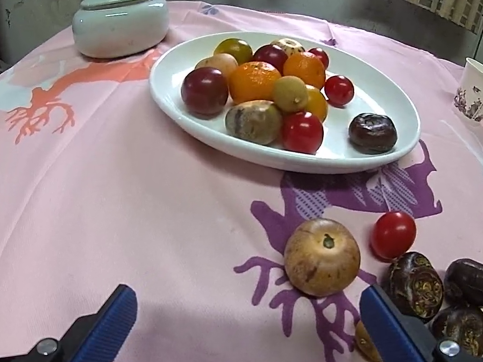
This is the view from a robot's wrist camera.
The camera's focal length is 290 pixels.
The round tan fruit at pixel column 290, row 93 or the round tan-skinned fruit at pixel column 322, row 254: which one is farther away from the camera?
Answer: round tan fruit
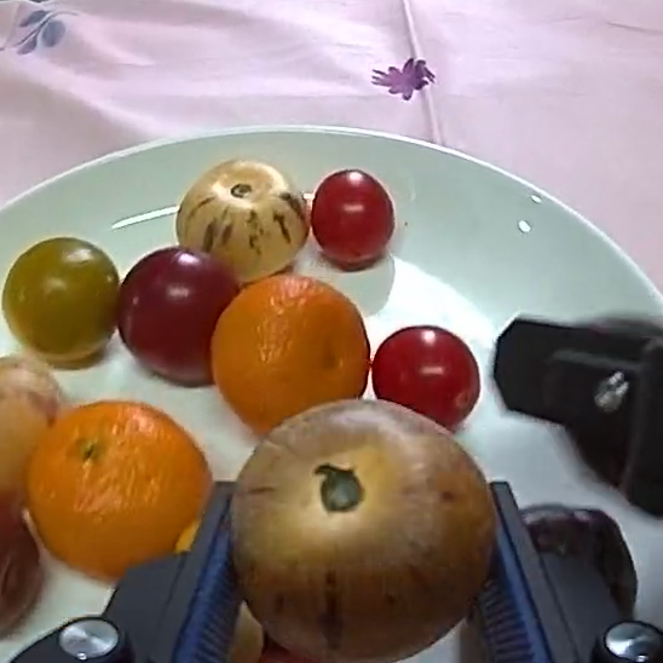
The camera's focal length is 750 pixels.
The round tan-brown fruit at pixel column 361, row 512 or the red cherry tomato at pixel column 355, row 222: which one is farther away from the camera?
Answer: red cherry tomato
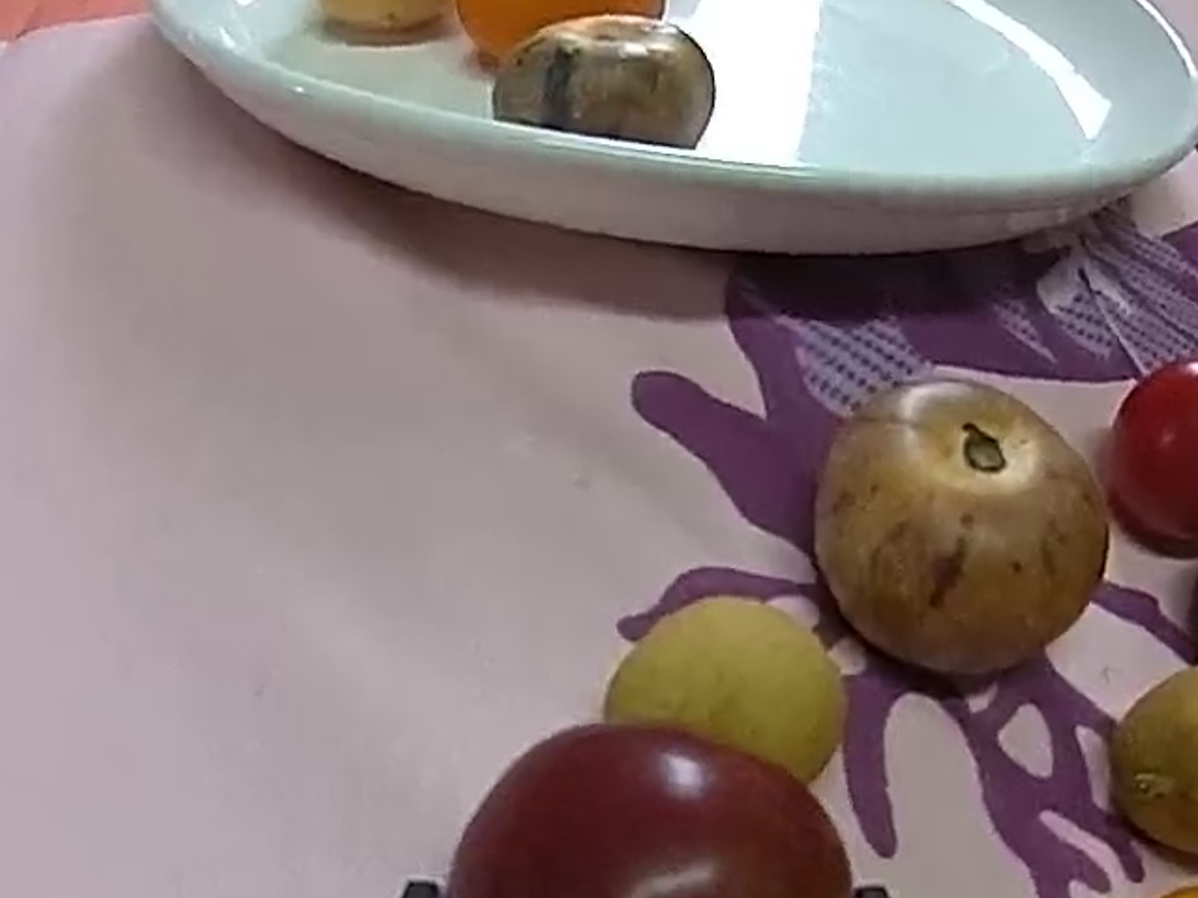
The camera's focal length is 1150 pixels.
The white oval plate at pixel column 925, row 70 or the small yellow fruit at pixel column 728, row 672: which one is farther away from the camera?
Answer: white oval plate
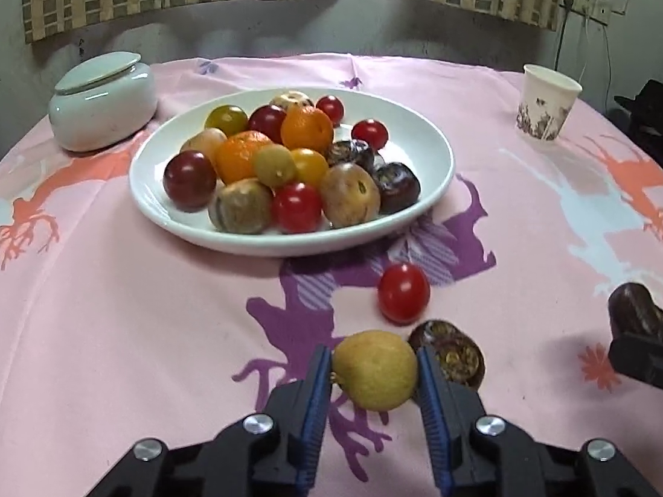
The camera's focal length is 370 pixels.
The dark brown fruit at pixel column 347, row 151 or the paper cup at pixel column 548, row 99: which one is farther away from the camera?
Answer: paper cup
